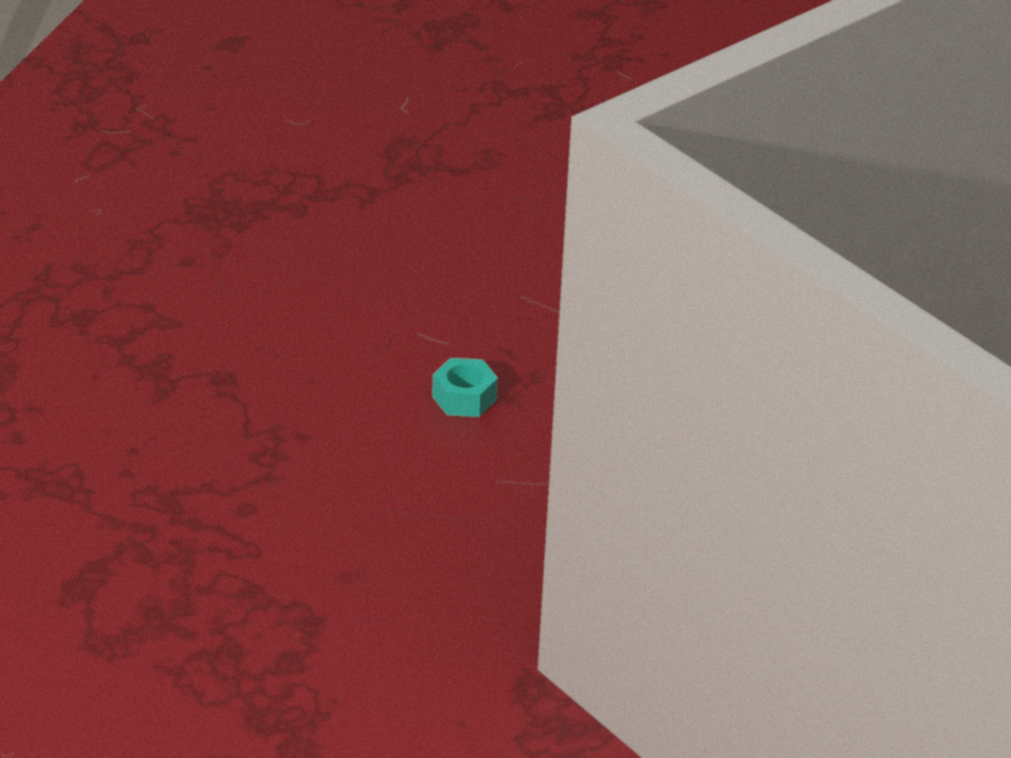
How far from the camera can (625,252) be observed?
0.618 metres

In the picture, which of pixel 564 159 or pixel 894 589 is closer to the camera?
pixel 894 589

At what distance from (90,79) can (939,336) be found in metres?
0.445

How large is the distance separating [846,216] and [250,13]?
338 millimetres

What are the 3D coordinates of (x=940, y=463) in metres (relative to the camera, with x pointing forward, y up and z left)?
(0.562, -0.017, -0.088)

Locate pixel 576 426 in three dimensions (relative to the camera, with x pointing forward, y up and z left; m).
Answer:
(0.661, -0.011, -0.017)

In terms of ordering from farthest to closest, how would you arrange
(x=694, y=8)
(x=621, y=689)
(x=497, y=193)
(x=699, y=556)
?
(x=694, y=8) → (x=497, y=193) → (x=621, y=689) → (x=699, y=556)

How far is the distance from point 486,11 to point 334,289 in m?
0.170

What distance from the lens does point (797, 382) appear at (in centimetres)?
58.8

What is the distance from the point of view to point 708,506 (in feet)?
2.073

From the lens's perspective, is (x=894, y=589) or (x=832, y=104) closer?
(x=894, y=589)

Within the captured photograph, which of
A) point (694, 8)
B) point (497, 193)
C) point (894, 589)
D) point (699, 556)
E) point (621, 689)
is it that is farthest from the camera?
point (694, 8)

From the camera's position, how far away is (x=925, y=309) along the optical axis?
738 mm

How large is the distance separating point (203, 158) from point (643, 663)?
0.949ft

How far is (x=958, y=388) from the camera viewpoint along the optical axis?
1.802ft

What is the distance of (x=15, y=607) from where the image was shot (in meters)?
0.731

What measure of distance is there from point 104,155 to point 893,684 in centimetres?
38.6

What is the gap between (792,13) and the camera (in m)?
0.980

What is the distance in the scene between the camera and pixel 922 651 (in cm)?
59.1

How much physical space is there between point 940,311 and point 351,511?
169 millimetres

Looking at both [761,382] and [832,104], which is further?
[832,104]

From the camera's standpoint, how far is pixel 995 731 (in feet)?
1.911

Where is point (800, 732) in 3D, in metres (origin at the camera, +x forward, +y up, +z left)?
(0.639, -0.081, -0.067)
